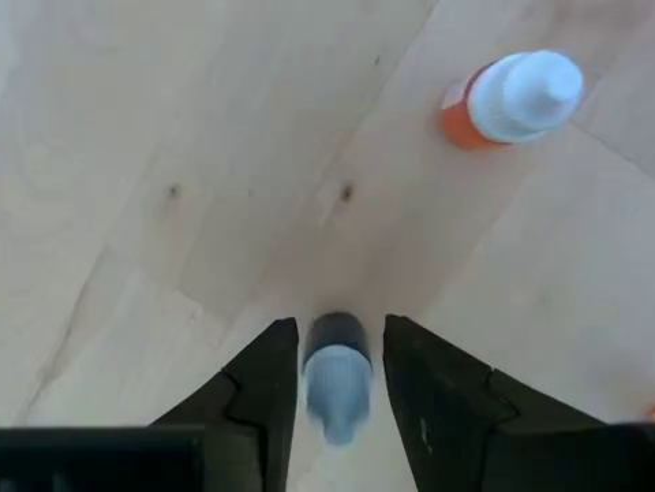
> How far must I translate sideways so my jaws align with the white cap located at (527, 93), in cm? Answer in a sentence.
Laterally, the white cap located at (527, 93) lies away from the gripper tips by 3.1 cm to the right.
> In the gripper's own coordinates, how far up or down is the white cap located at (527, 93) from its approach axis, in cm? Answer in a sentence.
Measured in the wrist cam image, the white cap located at (527, 93)'s vertical distance from the end effector's aim line is 5.5 cm up.
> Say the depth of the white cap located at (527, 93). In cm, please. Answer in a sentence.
The picture puts the white cap located at (527, 93) at a depth of 7.9 cm.
